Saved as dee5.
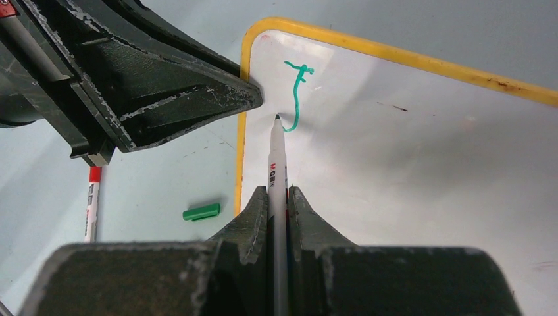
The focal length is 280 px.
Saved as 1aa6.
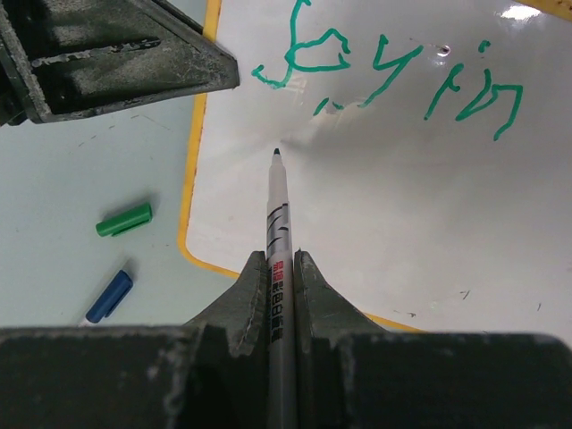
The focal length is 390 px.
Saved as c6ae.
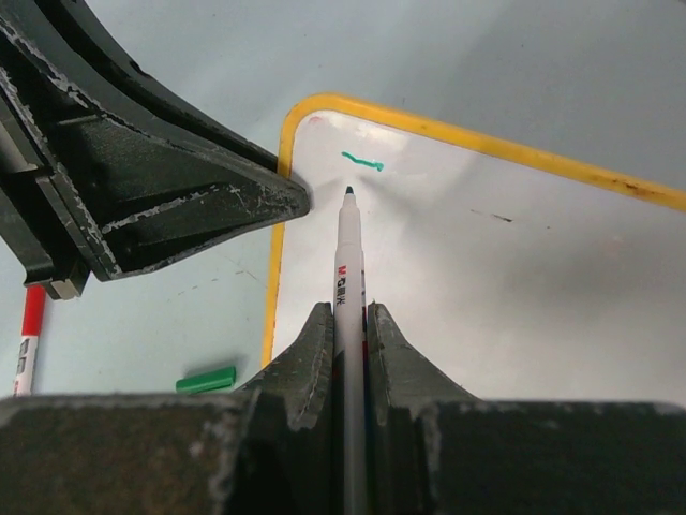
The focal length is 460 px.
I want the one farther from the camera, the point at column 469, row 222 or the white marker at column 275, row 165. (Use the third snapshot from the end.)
the point at column 469, row 222
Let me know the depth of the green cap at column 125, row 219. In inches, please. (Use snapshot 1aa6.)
11.2 inches
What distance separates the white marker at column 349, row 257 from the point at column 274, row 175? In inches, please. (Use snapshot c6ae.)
2.2 inches
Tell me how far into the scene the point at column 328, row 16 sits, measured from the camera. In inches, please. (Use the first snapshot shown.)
13.1 inches
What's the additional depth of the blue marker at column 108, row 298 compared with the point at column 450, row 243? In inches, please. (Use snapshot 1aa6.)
2.4 inches
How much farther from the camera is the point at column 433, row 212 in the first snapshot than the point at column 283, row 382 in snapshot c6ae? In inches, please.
4.1 inches
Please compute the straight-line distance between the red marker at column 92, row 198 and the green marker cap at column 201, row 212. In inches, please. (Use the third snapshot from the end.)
5.3 inches
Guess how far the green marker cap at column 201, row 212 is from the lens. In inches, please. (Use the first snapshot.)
12.2 inches
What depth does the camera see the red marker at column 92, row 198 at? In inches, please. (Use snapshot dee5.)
12.8 inches
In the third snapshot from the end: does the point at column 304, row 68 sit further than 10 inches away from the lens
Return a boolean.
false
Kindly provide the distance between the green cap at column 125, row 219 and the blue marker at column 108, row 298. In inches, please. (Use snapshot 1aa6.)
2.3 inches
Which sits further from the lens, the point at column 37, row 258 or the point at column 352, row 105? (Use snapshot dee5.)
the point at column 37, row 258
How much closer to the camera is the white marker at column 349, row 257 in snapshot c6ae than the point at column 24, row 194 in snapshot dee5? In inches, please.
7.7 inches
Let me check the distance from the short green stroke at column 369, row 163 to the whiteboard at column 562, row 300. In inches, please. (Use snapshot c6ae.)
3.9 inches
